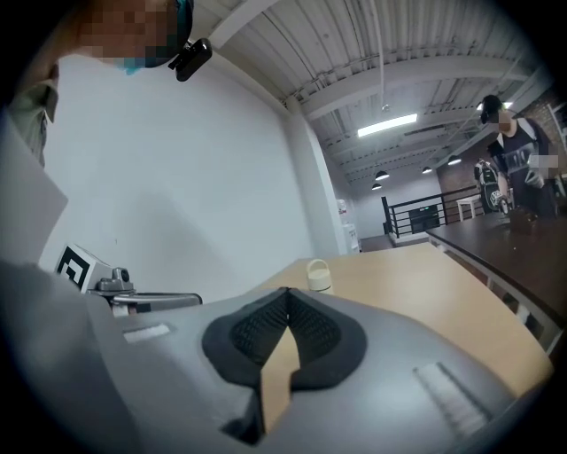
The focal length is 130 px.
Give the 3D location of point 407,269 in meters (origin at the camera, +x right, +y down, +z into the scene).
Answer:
(0.545, 0.218, 0.466)

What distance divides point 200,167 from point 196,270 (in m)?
0.508

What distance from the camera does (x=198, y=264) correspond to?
514 millimetres

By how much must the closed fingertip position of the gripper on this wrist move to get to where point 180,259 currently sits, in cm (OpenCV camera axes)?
(-42.9, 10.5, 35.1)

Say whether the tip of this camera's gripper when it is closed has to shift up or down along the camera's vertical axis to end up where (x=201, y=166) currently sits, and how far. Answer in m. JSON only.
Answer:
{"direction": "up", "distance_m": 0.338}

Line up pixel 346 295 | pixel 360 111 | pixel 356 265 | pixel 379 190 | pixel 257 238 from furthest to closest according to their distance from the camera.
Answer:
pixel 379 190 > pixel 360 111 > pixel 257 238 > pixel 356 265 > pixel 346 295

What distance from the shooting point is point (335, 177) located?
3.570m

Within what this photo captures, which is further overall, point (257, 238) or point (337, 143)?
point (337, 143)

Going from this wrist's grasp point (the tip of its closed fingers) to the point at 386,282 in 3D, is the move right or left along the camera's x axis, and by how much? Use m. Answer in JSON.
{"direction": "right", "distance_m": 0.412}

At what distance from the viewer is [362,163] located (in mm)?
4086

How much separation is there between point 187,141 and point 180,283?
0.677m

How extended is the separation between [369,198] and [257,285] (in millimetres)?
5260

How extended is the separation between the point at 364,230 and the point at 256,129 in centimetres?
506.3

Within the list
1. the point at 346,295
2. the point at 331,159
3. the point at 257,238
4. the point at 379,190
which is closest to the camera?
the point at 346,295

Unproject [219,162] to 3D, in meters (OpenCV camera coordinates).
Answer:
(-0.390, -0.338, 0.698)

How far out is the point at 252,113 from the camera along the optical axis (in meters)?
1.044

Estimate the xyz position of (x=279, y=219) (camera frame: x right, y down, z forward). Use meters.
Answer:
(-0.055, -0.012, 1.084)

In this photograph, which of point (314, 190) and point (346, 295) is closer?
point (346, 295)

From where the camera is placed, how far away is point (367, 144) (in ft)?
10.461

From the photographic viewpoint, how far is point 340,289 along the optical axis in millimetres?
509

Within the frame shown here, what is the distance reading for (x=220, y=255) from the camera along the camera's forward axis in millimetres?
614

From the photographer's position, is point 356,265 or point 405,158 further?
point 405,158

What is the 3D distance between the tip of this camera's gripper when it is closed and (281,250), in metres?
0.935

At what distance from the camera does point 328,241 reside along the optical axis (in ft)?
4.925

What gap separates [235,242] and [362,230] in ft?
16.971

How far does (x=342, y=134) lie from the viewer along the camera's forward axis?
2.703 meters

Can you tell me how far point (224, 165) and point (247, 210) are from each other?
12.23 inches
